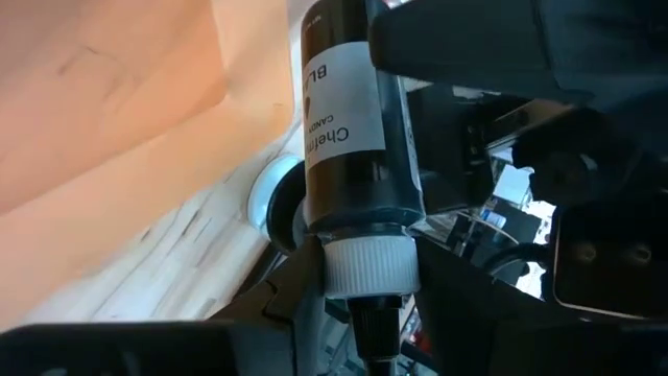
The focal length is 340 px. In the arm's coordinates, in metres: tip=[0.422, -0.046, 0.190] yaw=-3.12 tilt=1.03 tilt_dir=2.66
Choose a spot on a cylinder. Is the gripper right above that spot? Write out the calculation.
Cylinder: pixel (362, 204)
Spot straight below the gripper: (56, 78)
Gap right in the image ≈ 0.000 m
Gap up in the image ≈ 0.018 m (measured in the arm's xy plane; from this camera angle, the point appears below the landing spot)
Image right, in the arm's axes = (cos(yaw), sin(yaw)) = (cos(-3.12), sin(-3.12)) = (-1.000, -0.022)
Image up, in the arm's axes = (-sin(yaw), cos(yaw)) = (0.022, -1.000)
Move = gap right × image right + gap up × image up = 0.000 × (-1.000, -0.022) + 0.018 × (0.022, -1.000) = (0.000, -0.018) m
Goal = tip + move = (0.422, -0.046) + (0.000, -0.018) = (0.422, -0.064) m
Distance to move = √(0.000² + (-0.018)²) = 0.018 m
Lined up (within 0.02 m)? 0.018 < 0.02, so yes
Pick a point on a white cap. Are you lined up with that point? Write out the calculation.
White cap: pixel (370, 261)
Spot straight below the gripper: (56, 78)
Gap right in the image ≈ -0.010 m (measured in the arm's xy plane; from this camera angle, the point appears right of the landing spot)
Gap up in the image ≈ 0.010 m (measured in the arm's xy plane; from this camera angle, the point appears below the landing spot)
Image right, in the arm's axes = (cos(yaw), sin(yaw)) = (cos(-3.12), sin(-3.12)) = (-1.000, -0.022)
Image up, in the arm's axes = (-sin(yaw), cos(yaw)) = (0.022, -1.000)
Move = gap right × image right + gap up × image up = -0.010 × (-1.000, -0.022) + 0.010 × (0.022, -1.000) = (0.010, -0.010) m
Goal = tip + move = (0.422, -0.046) + (0.010, -0.010) = (0.432, -0.056) m
Distance to move = √(0.010² + (-0.010)²) = 0.014 m
Lined up (within 0.02 m)? 0.014 < 0.02, so yes
